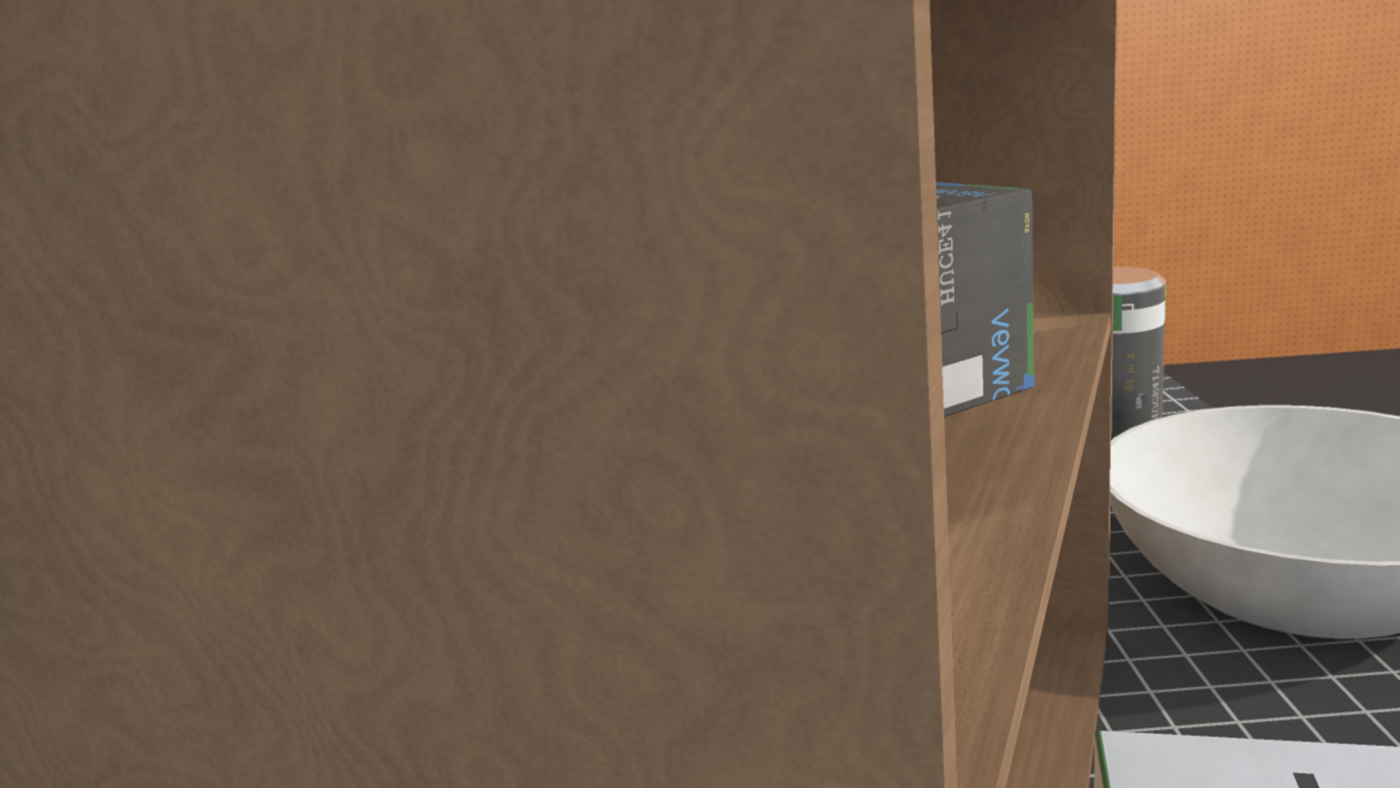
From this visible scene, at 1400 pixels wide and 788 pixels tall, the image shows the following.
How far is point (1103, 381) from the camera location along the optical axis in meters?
0.467

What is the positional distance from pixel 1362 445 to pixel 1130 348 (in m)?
0.126

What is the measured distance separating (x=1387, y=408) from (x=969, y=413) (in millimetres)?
2793

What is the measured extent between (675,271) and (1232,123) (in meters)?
3.222

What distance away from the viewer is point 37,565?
0.199m

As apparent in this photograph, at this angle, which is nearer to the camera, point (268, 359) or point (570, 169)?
point (570, 169)

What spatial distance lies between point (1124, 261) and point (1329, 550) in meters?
2.689

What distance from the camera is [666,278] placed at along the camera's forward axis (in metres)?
0.130

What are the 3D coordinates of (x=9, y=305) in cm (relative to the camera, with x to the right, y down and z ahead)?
(-11.3, -1.5, 17.9)

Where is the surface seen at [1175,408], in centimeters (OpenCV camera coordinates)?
(34.4, 1.0, 78.8)

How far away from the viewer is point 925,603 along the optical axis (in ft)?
0.427

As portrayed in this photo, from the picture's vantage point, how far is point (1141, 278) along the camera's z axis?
0.614 metres

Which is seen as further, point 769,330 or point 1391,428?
point 1391,428

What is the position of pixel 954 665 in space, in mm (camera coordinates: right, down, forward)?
(51, 55, 219)

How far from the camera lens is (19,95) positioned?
162 mm

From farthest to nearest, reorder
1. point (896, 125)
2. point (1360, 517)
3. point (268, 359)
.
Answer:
point (1360, 517)
point (268, 359)
point (896, 125)

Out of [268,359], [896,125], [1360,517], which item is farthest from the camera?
[1360,517]

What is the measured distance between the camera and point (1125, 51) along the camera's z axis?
2891 mm

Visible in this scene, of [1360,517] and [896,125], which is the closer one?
[896,125]

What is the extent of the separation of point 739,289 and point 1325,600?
1.369ft

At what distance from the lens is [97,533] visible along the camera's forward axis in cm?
18.9

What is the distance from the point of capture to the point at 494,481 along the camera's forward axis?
0.150 metres

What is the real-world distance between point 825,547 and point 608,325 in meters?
0.038
